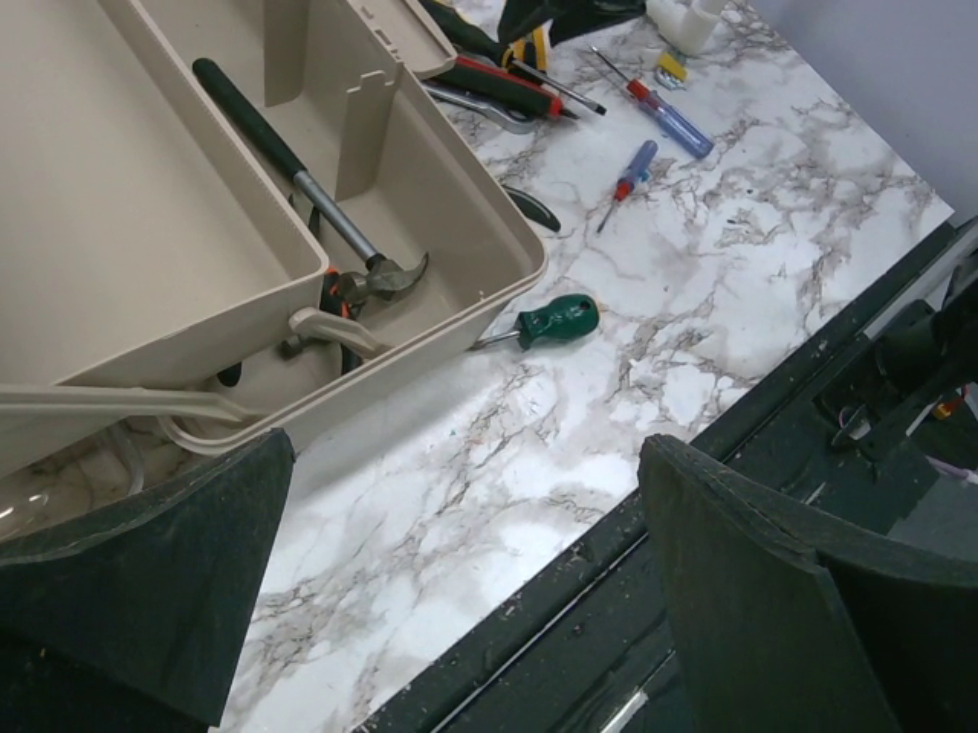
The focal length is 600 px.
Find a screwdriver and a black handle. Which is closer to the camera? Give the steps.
Screwdriver: at (653, 106), depth ≈ 57.8 cm
Black handle: at (260, 138), depth ≈ 42.2 cm
Compare the depths: 42.2 < 57.8
Closer: black handle
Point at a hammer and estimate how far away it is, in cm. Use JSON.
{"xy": [385, 281], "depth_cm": 38.1}
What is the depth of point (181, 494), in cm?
10.1
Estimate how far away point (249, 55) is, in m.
0.47
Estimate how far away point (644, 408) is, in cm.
44.7
